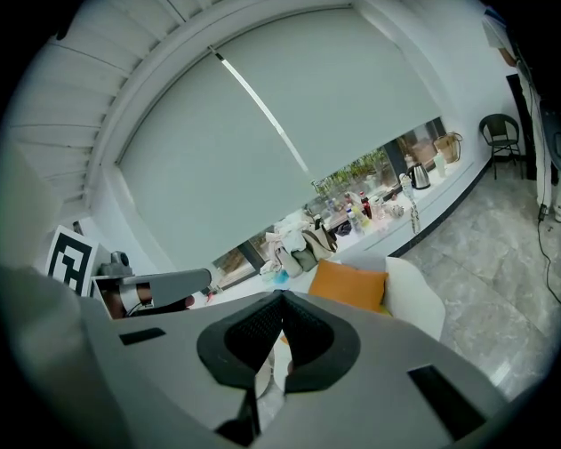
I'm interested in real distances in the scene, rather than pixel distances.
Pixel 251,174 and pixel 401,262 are 114cm apart.
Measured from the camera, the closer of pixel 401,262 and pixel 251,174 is pixel 401,262.
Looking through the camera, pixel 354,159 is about 91cm away.
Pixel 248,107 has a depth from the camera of 84cm.
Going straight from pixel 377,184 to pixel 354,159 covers 55cm.
